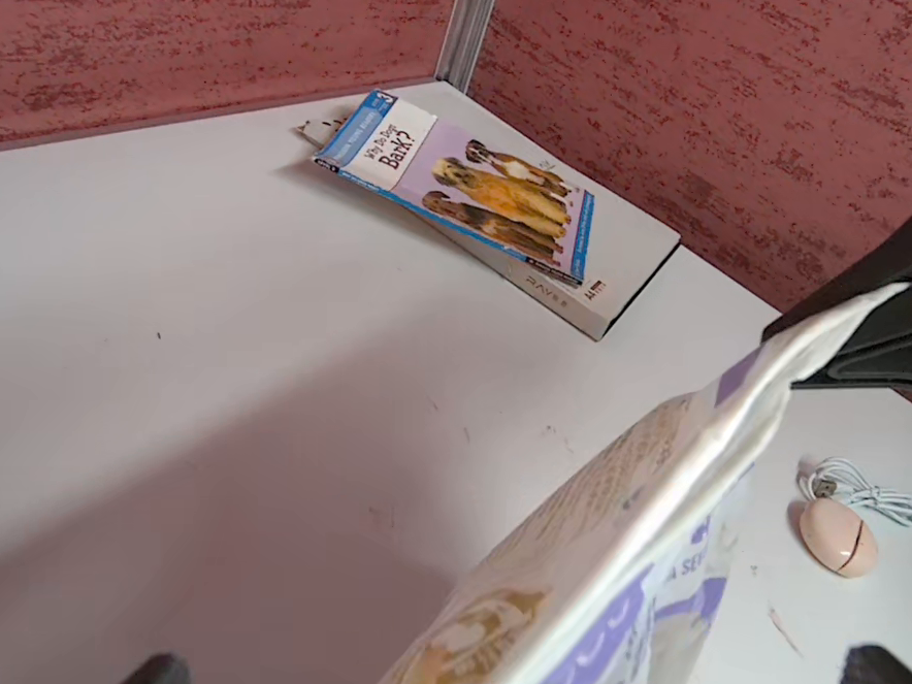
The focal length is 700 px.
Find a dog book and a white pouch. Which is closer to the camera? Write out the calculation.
Dog book: at (499, 200), depth ≈ 59.5 cm
White pouch: at (603, 583), depth ≈ 11.7 cm
Depths: 11.7 < 59.5
Answer: white pouch
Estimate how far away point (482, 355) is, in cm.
48.1
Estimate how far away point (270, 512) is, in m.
0.34
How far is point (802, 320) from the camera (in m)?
0.16
